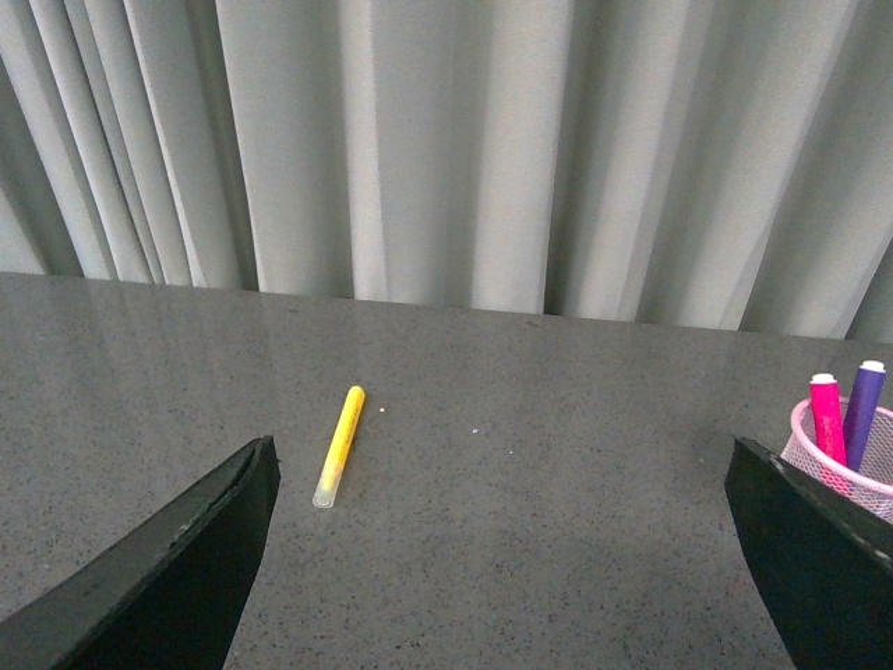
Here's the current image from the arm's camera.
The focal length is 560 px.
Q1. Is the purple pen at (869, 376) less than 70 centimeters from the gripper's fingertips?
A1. Yes

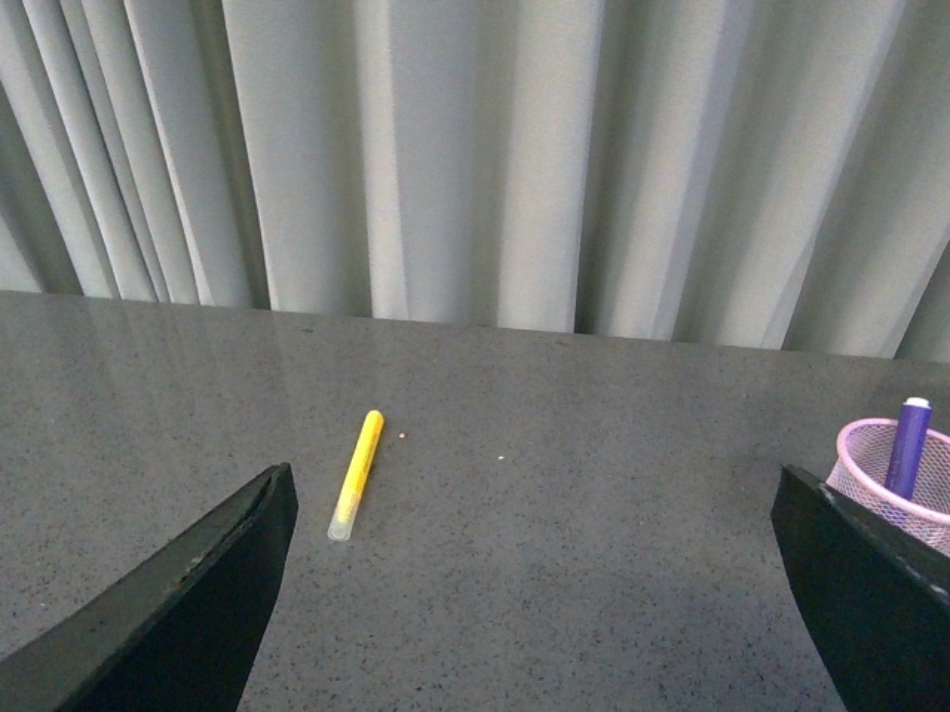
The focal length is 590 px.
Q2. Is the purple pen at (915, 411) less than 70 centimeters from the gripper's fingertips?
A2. Yes

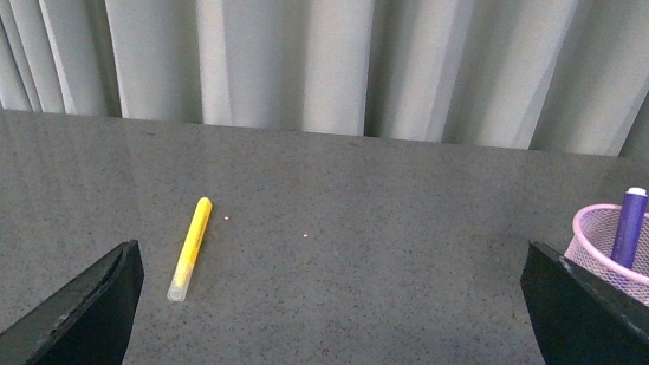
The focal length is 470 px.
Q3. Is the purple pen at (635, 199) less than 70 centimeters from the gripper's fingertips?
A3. Yes

